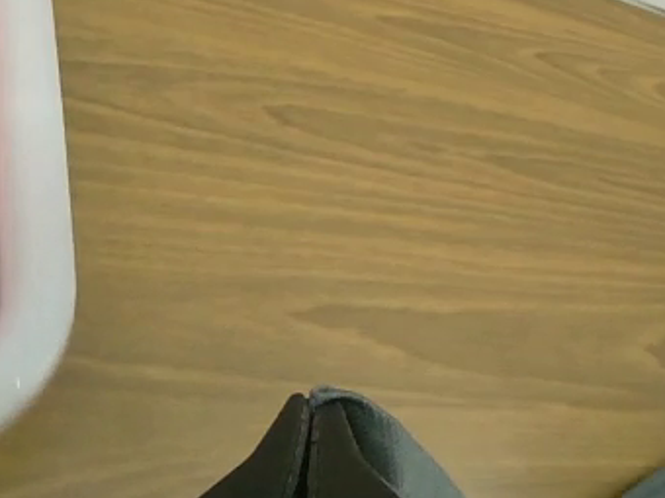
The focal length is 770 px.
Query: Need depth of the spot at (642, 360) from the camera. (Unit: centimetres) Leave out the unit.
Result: 36.9
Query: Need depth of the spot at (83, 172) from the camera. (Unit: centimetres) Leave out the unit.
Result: 28.9
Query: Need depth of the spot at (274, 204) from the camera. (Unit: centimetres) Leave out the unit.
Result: 31.9
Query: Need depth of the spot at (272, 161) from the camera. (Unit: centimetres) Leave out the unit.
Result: 32.7
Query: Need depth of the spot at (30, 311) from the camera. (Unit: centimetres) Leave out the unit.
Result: 15.6
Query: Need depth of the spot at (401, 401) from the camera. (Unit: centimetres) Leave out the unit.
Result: 30.4
